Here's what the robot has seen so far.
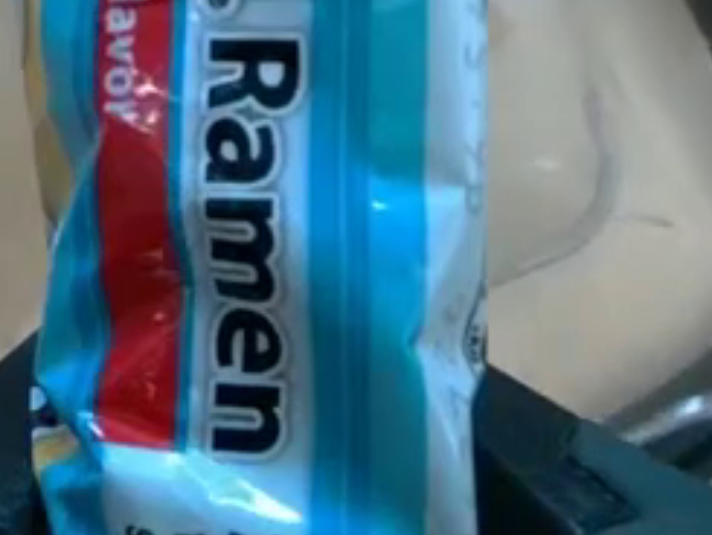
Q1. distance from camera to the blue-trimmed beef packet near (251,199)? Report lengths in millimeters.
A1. 62 millimetres.

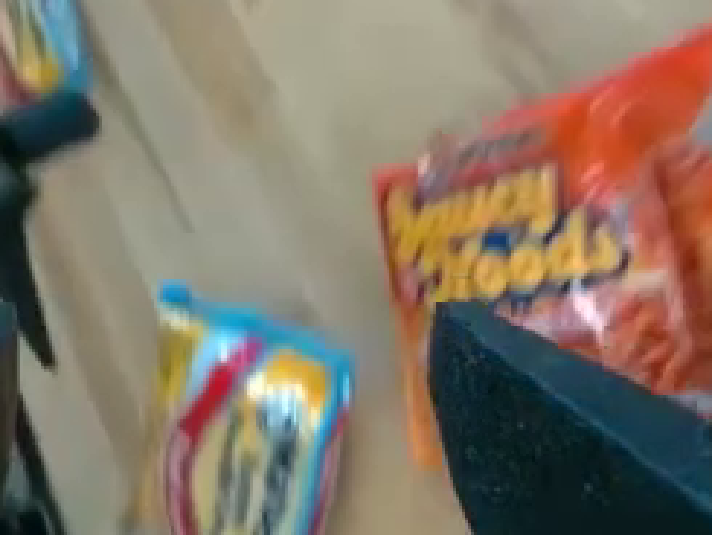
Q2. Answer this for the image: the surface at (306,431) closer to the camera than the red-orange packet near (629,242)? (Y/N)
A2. N.

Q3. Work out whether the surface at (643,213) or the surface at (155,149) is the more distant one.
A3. The surface at (155,149).

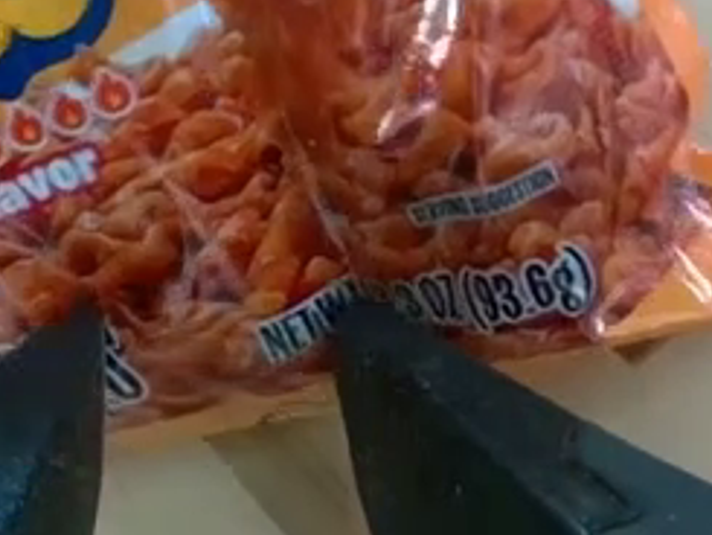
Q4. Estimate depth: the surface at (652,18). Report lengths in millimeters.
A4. 99 millimetres.

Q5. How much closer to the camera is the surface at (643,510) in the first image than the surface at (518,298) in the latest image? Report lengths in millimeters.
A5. 31 millimetres.

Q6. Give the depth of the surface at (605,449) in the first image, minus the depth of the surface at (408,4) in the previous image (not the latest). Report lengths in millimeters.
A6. -339 millimetres.

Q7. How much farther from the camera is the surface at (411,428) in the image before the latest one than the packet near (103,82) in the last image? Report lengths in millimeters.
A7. 313 millimetres.

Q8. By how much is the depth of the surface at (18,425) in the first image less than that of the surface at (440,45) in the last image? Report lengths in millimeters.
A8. 22 millimetres.

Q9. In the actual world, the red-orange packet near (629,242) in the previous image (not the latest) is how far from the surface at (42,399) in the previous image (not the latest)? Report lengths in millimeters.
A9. 389 millimetres.

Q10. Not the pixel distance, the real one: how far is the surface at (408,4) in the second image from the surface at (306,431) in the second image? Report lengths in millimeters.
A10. 188 millimetres.

